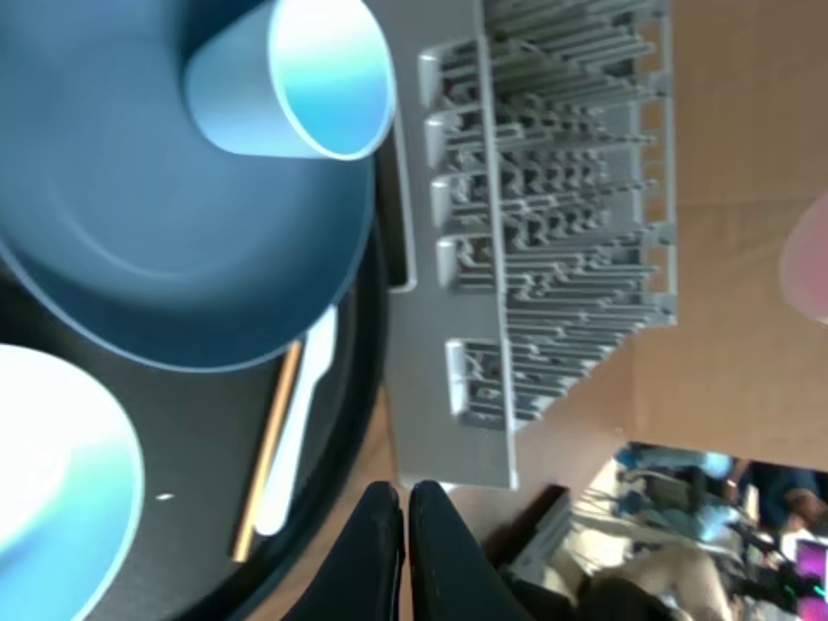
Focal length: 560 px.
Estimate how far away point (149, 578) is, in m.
0.279
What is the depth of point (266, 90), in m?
0.230
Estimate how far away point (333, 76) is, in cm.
28.4
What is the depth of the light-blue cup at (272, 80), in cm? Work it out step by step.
True size ≈ 10.2 cm
Endpoints: (185, 80), (394, 80)
Size in the image = 394 - 185 = 209 px
Depth = focal length × true size / size in the image = 560 × 10.2 / 209 = 27.3 cm
